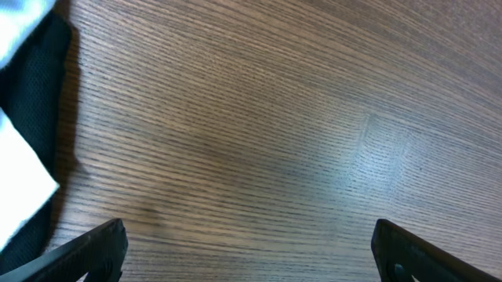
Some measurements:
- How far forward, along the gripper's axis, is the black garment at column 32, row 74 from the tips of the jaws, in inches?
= 0.8
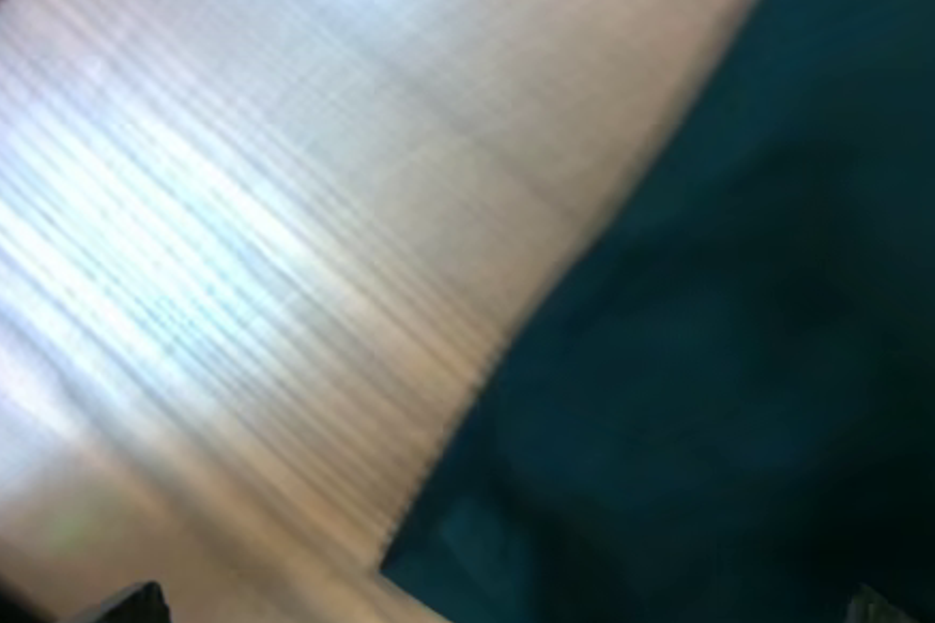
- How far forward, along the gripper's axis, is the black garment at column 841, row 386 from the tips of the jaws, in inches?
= 4.8
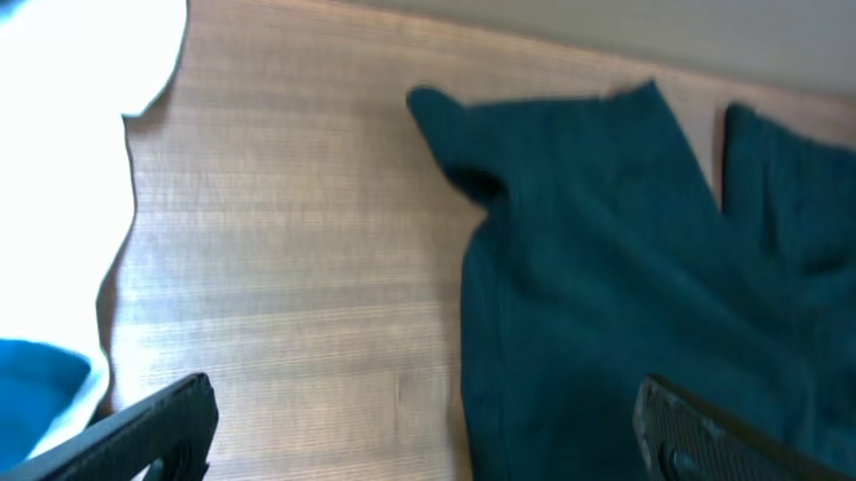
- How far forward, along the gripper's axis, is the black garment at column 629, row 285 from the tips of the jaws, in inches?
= 8.9
